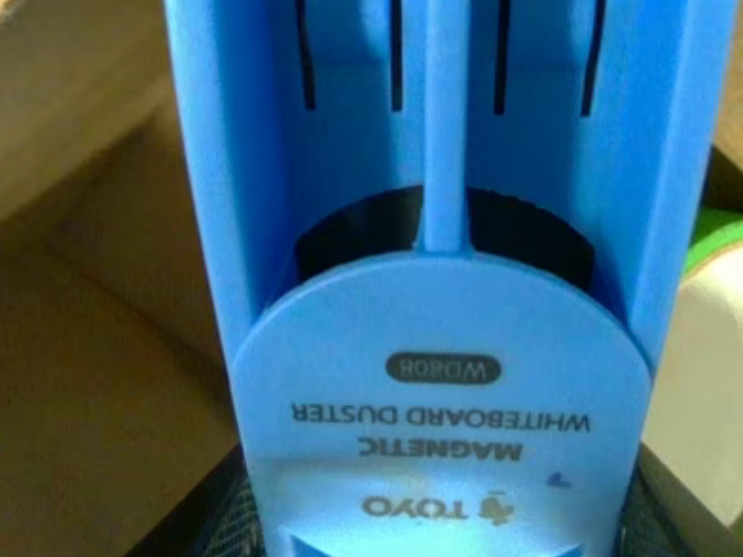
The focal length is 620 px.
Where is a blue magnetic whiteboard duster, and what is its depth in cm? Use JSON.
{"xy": [452, 59], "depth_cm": 5.3}
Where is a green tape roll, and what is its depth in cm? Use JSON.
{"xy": [738, 376], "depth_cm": 15.5}
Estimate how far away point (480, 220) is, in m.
0.068
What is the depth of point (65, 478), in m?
0.125
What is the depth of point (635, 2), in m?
0.059
